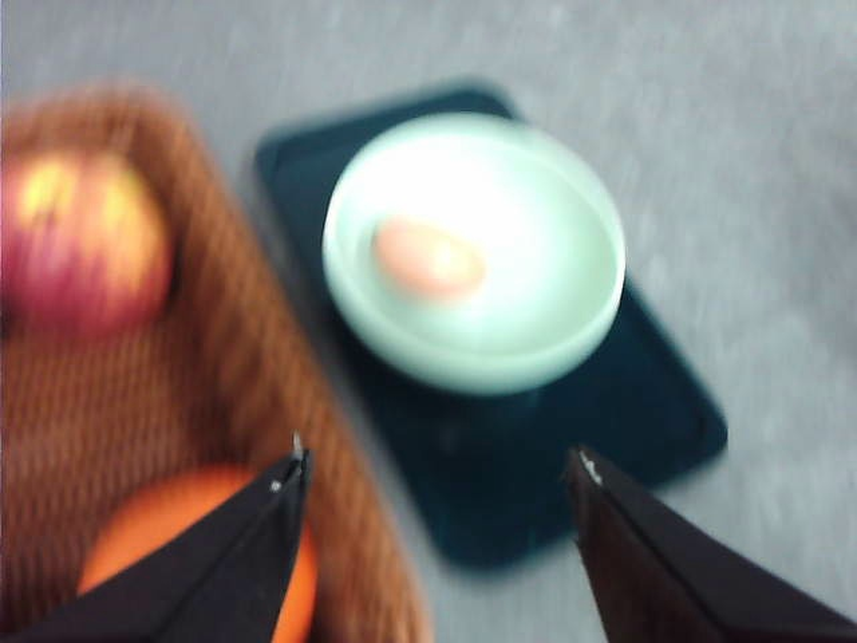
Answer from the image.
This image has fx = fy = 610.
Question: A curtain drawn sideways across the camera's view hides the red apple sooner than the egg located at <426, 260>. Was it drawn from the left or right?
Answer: Left

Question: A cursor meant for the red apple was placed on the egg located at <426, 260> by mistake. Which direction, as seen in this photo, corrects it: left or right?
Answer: Left

